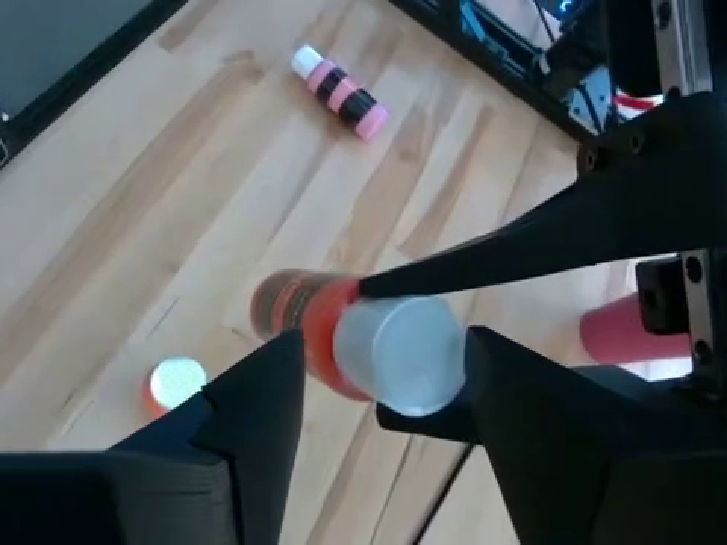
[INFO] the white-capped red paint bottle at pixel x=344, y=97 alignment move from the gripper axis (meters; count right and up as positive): -0.016, 0.043
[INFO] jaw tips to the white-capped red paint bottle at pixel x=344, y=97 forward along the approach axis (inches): 14.9
